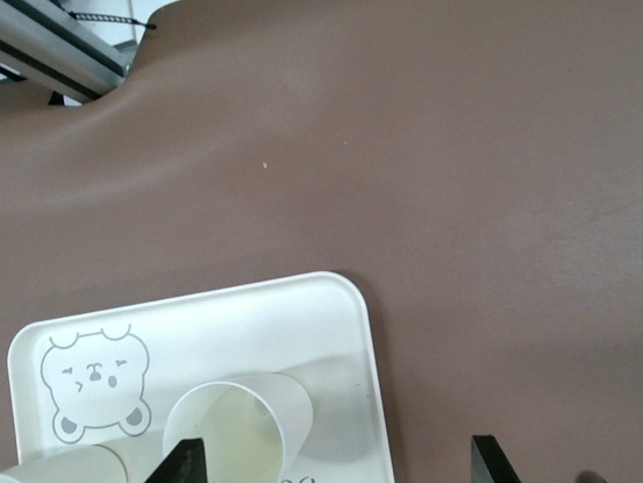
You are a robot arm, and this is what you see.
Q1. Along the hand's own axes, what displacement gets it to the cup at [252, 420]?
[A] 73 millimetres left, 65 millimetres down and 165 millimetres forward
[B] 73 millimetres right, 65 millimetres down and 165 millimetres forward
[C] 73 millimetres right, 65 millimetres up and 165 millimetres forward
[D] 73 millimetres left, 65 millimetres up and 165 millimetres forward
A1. [A]

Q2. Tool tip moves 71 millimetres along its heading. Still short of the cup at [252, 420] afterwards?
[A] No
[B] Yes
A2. [B]

